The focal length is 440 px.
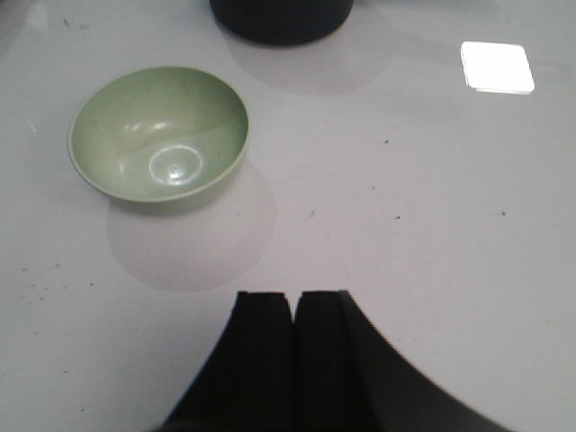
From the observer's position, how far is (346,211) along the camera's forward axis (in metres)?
0.370

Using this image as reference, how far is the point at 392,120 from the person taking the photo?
423mm

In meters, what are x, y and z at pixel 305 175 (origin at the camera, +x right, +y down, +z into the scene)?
(0.018, -0.026, 0.388)

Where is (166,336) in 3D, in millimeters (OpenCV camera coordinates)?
(-84, 92, 315)

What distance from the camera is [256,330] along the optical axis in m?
0.094

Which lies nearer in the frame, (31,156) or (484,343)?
(484,343)

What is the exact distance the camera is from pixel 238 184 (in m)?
0.383

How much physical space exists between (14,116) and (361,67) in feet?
1.108

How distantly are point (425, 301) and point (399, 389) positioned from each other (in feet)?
0.896

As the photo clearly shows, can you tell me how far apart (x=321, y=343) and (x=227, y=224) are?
275mm

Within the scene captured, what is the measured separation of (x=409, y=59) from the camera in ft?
1.533

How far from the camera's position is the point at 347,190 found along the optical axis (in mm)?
381

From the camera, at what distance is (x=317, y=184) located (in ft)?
1.258

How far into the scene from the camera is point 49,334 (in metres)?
0.313

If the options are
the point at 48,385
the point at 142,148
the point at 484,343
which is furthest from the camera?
the point at 142,148

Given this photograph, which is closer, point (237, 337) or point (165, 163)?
point (237, 337)

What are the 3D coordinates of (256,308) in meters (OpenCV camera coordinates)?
(-0.007, 0.024, 0.104)

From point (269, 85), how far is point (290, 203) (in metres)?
0.140

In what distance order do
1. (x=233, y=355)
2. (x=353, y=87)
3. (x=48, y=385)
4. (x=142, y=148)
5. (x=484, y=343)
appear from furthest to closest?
1. (x=353, y=87)
2. (x=142, y=148)
3. (x=484, y=343)
4. (x=48, y=385)
5. (x=233, y=355)

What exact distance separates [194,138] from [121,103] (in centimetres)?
6.8

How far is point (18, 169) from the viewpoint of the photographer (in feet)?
1.262

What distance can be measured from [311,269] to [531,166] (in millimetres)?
224

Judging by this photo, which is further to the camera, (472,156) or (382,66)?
(382,66)
